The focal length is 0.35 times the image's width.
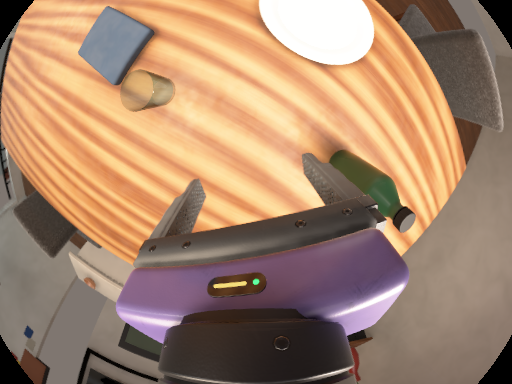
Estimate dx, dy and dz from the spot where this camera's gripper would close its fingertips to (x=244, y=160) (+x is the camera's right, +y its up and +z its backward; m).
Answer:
(-0.019, 0.047, -0.168)

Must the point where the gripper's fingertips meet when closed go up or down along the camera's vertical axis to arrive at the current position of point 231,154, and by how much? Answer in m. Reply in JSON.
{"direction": "up", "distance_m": 0.058}

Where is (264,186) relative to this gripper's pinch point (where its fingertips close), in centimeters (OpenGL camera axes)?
(2.3, -0.5, -19.7)

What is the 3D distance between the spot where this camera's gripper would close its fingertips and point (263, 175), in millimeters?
187

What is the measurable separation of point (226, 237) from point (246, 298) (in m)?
0.031

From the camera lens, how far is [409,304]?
131.3cm

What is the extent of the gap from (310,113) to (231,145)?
0.168 metres

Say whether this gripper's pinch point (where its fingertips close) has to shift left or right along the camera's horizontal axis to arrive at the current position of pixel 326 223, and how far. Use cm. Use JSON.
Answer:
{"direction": "right", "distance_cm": 3.2}

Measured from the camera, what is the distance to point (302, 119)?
31.6cm

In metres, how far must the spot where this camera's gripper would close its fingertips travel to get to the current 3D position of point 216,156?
0.187

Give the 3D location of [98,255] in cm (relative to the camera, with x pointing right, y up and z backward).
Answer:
(-119.4, -48.1, -89.9)

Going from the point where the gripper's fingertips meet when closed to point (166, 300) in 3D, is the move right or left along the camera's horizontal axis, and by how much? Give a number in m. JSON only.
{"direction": "left", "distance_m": 0.025}

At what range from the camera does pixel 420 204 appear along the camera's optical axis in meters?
0.429

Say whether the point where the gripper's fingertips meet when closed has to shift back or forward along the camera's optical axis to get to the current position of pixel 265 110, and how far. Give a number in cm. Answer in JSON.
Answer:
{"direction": "forward", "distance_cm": 12.2}

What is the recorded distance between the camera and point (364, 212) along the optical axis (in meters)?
0.063

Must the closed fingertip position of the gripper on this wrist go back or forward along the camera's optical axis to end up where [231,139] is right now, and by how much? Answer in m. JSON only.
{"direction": "forward", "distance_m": 0.147}

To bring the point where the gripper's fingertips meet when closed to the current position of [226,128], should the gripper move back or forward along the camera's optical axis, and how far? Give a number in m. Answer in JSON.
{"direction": "forward", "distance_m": 0.136}

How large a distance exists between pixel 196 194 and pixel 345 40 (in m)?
0.390

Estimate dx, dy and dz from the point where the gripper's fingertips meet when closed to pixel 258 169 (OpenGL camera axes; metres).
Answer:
(0.010, 0.030, -0.178)

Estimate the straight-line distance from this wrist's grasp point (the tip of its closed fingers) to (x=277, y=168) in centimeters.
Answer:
18.8
